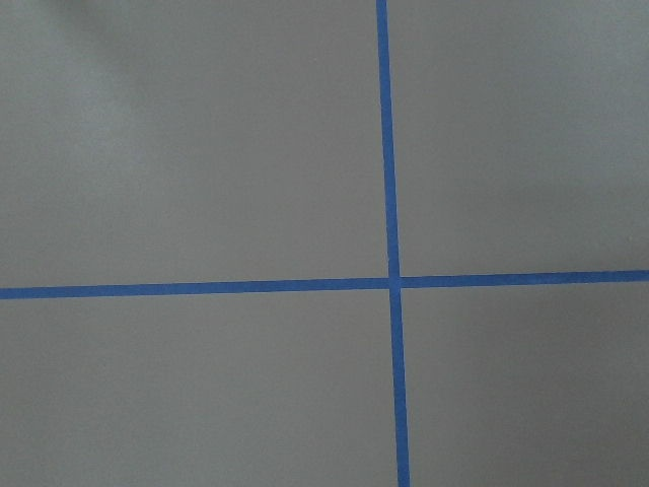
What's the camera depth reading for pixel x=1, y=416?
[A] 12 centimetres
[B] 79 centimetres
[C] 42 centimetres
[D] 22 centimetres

[C]

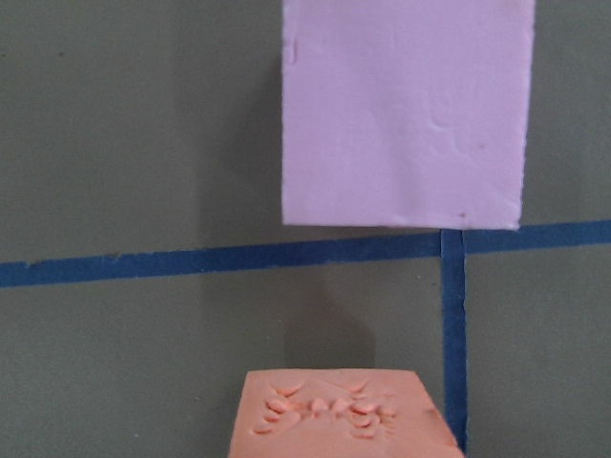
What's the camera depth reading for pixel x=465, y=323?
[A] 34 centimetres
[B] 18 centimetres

[B]

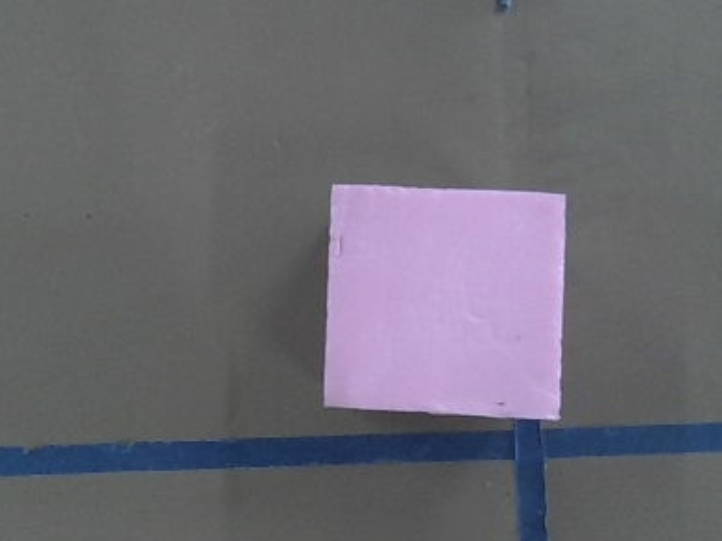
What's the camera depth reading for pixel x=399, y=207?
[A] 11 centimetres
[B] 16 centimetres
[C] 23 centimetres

[C]

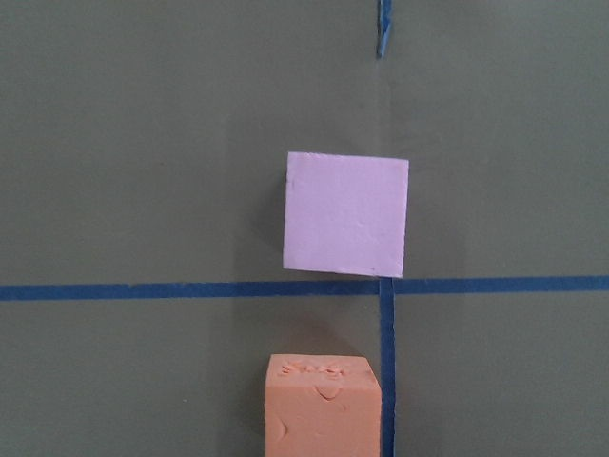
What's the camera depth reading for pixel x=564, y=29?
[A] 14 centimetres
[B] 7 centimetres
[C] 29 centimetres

[C]

